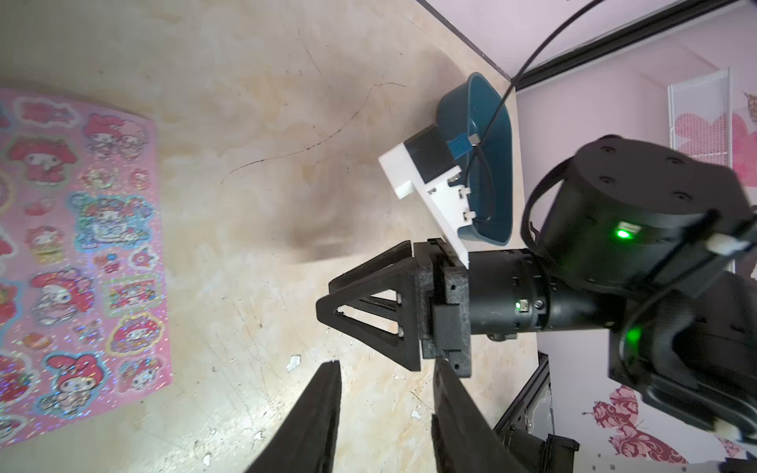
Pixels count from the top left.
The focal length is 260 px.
tool tip to the pink sticker sheet located at x=85, y=357, distance please
About 18.0 centimeters.
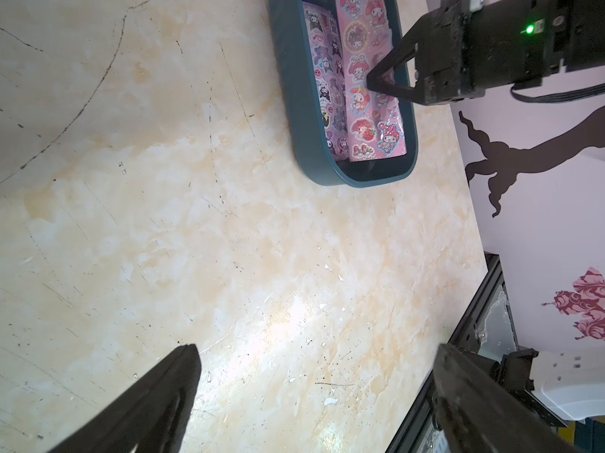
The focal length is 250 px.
tool tip to the pink sticker sheet located at x=374, y=123, distance please
About 25.9 centimeters.
